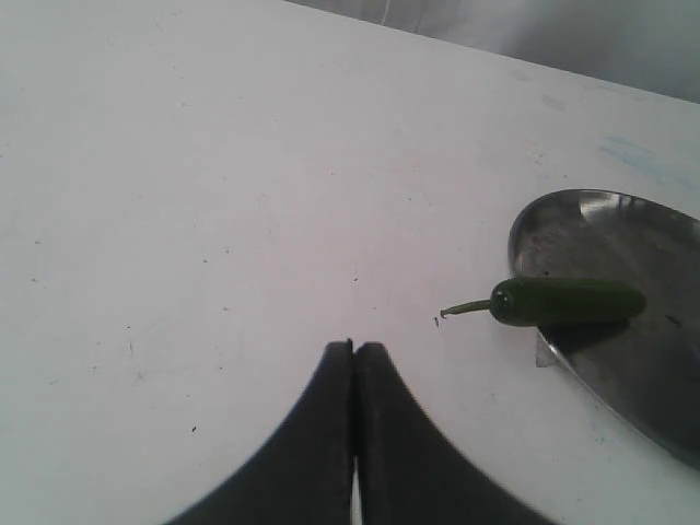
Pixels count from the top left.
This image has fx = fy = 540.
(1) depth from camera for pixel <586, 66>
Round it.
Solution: approximately 0.79 meters
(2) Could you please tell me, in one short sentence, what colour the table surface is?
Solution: The table surface is white.
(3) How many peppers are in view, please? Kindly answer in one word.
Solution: One
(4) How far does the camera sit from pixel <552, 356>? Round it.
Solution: approximately 0.33 meters
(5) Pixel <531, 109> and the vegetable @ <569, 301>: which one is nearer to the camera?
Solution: the vegetable @ <569, 301>
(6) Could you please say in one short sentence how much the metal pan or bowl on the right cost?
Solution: I'm sorry, but I can't tell its price from the photo.
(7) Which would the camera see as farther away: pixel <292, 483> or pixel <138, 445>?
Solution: pixel <138, 445>
